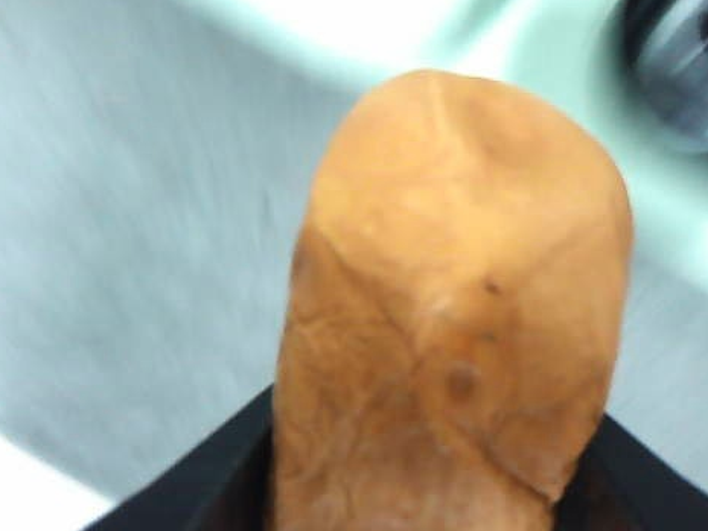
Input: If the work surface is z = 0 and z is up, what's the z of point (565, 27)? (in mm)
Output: ~58 millimeters
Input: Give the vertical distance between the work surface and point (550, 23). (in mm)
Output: ~57 millimeters
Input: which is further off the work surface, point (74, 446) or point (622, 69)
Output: Point (622, 69)
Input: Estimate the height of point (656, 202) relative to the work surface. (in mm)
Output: ~55 millimeters
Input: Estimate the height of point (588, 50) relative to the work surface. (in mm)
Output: ~58 millimeters
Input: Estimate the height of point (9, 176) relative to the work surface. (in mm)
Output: ~0 millimeters
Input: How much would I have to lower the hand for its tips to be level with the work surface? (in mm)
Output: ~125 millimeters
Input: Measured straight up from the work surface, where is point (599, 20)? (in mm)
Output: ~59 millimeters
